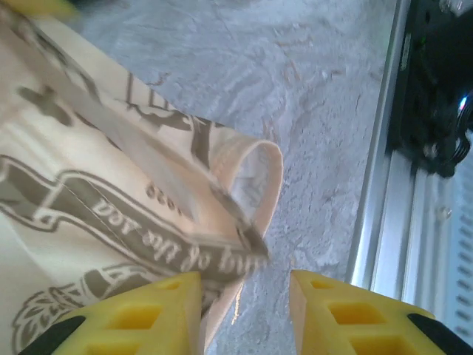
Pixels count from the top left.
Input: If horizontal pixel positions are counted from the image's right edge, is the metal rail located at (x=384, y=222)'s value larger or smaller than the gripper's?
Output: smaller
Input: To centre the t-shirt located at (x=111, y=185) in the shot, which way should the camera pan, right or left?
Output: left
